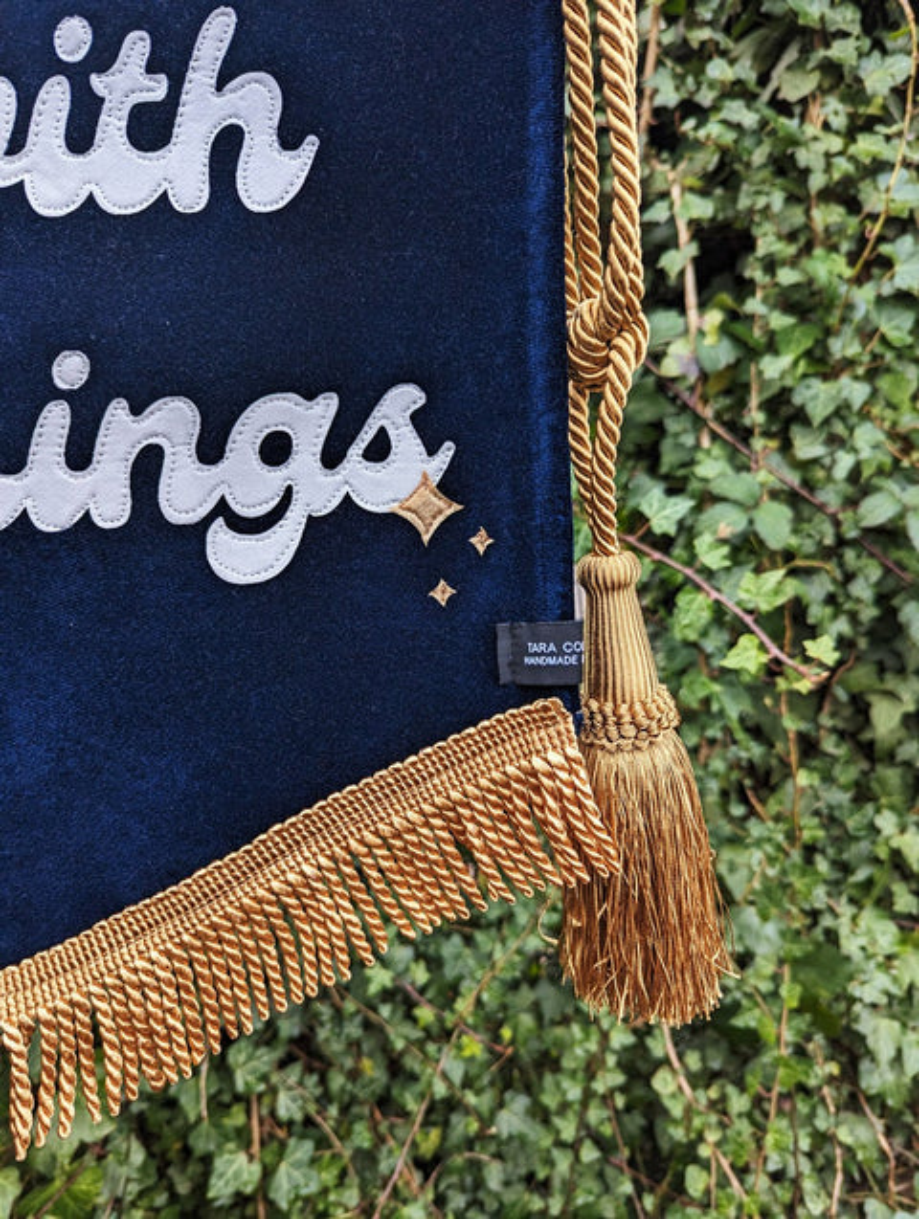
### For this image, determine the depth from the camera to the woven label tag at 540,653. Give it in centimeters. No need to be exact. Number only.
33

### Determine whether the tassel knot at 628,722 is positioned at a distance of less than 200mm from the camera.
no

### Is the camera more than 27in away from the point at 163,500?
no

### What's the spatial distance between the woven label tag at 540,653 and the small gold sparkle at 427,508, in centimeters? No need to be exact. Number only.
6

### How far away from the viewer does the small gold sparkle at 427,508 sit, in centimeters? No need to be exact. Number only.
33

